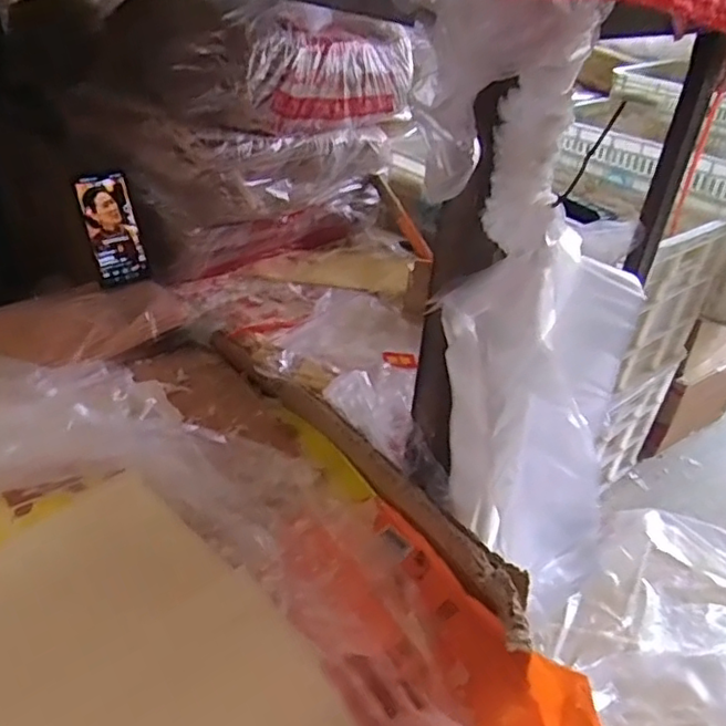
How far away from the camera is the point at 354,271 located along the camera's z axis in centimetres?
106.7

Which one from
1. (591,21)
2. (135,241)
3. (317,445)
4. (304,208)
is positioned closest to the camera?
(591,21)

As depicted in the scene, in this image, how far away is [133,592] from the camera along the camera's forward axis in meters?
0.581

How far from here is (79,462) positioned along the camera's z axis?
66.4 cm

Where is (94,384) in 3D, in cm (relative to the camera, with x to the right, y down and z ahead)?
(-31.2, 2.5, 75.6)

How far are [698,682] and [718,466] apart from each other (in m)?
0.962

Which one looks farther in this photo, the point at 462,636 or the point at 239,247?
the point at 239,247

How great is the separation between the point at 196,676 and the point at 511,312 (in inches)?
14.87

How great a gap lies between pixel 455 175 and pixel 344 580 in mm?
371

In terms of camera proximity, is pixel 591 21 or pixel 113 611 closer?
pixel 591 21

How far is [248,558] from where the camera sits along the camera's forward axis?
598 mm

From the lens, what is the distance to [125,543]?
24.34 inches

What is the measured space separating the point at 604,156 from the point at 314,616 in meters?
1.192

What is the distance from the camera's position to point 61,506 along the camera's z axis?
0.641 meters

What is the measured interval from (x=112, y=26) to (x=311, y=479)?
2.456 ft

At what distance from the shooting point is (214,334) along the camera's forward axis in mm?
865

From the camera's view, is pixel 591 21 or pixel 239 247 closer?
pixel 591 21

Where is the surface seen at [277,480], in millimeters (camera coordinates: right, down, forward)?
(-89, 122, 674)

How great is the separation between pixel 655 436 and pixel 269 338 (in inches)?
45.12

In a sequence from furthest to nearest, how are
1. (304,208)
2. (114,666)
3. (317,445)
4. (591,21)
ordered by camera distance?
(304,208)
(317,445)
(114,666)
(591,21)

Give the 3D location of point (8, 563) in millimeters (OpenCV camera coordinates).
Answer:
(-323, 183, 592)

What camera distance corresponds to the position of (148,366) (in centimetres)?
83.7

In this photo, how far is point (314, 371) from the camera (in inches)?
30.75
